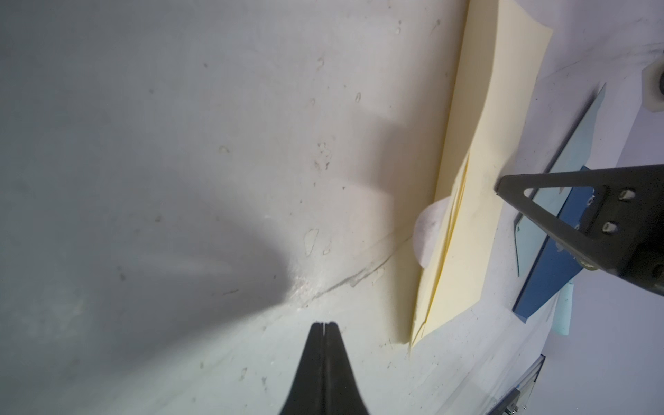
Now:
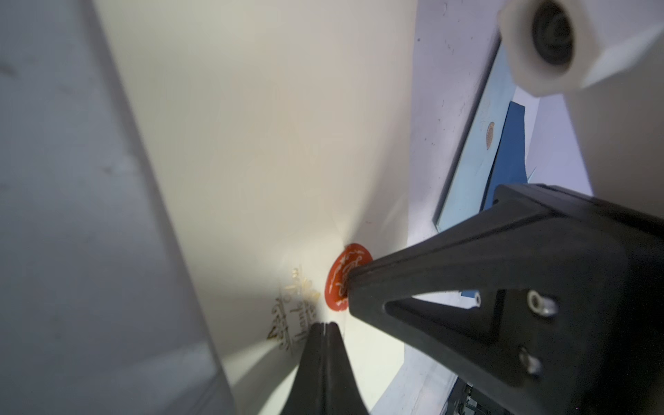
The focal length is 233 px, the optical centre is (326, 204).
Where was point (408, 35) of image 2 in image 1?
[533, 95]
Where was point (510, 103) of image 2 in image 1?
[583, 166]
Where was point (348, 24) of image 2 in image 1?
[513, 83]
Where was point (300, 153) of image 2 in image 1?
[481, 133]
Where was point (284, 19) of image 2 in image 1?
[497, 77]
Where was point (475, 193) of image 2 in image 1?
hidden
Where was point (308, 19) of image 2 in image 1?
[503, 78]
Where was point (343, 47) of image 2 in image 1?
[509, 93]
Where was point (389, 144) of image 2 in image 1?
[509, 151]
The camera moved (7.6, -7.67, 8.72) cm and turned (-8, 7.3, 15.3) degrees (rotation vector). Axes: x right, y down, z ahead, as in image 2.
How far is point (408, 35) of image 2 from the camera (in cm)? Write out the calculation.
Same point in image 1: (533, 95)
Lens distortion: small, but non-square pixels can throw off triangulation
Depth ≈ 10.4 cm
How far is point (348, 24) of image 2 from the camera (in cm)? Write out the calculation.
Same point in image 1: (513, 83)
Lens distortion: small, but non-square pixels can throw off triangulation
Depth ≈ 7.7 cm
